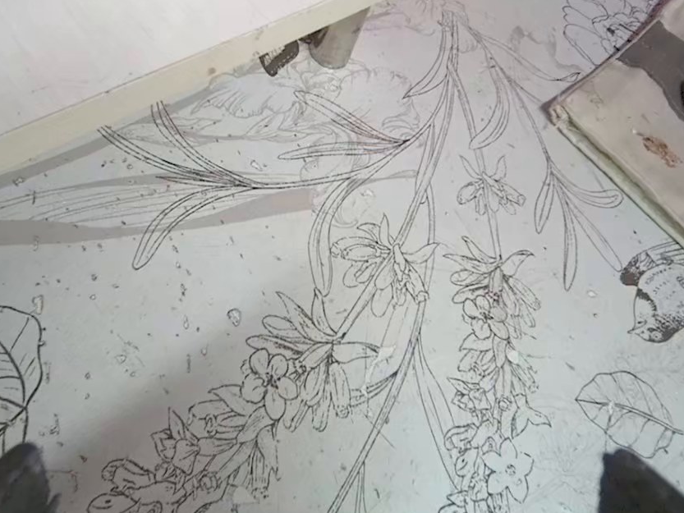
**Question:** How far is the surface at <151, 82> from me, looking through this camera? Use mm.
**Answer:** 181 millimeters

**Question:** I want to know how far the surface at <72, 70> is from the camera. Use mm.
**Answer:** 169 millimeters

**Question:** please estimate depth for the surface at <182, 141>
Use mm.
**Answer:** 247 millimeters

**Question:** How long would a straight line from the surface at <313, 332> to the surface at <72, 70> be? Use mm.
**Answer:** 126 millimeters

